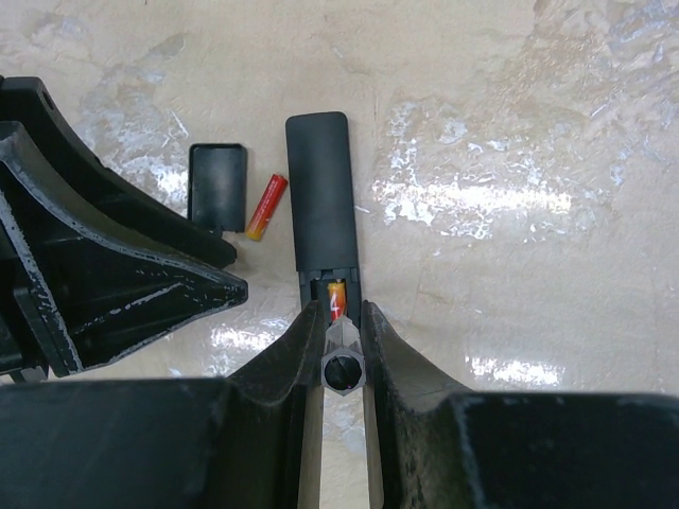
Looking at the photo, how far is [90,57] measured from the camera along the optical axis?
28.9cm

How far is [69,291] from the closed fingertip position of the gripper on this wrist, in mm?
109

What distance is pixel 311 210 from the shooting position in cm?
25.3

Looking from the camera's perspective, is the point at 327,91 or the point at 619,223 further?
the point at 327,91

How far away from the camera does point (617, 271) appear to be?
0.236 m

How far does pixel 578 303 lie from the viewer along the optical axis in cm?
24.0

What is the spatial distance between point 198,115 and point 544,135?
0.715 feet

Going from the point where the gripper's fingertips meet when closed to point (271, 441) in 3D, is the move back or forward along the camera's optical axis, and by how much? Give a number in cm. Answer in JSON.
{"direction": "back", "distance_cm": 10.1}

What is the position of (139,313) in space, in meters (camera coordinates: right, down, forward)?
(-0.093, 0.023, 0.184)

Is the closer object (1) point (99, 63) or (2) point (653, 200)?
(2) point (653, 200)

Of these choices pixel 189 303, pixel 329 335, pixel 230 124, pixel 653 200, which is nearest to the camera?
pixel 329 335

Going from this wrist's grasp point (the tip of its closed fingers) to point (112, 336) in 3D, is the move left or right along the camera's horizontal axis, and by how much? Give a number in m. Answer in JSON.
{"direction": "left", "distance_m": 0.102}

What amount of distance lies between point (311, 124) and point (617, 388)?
0.236m

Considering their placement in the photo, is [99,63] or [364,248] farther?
[99,63]

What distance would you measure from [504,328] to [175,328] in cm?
18.2

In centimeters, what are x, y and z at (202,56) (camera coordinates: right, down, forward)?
(-9.7, -13.6, 27.5)

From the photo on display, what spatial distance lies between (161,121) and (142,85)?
2.9 centimetres

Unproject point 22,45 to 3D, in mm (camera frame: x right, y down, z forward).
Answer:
(-234, -155, 297)

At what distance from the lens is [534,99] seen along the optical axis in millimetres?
242

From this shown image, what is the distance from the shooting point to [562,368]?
0.242m

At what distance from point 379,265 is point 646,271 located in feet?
0.499

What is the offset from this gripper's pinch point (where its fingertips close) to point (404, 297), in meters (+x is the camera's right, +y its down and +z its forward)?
(0.036, 0.004, 0.107)

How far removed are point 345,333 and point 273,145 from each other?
0.175m

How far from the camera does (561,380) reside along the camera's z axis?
0.795ft

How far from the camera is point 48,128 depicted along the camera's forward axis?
0.165 metres

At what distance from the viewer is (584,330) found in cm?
24.0

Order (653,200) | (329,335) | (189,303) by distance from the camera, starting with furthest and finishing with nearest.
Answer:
1. (653,200)
2. (189,303)
3. (329,335)
